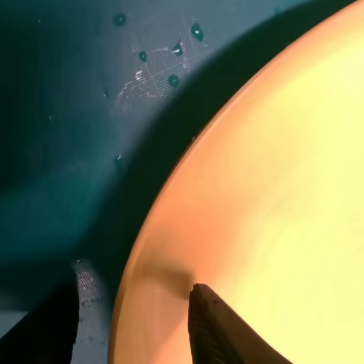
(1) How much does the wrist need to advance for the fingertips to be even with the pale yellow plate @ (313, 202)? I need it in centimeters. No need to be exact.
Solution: 2 cm
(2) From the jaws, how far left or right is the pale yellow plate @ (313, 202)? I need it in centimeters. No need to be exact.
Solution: Right 6 cm
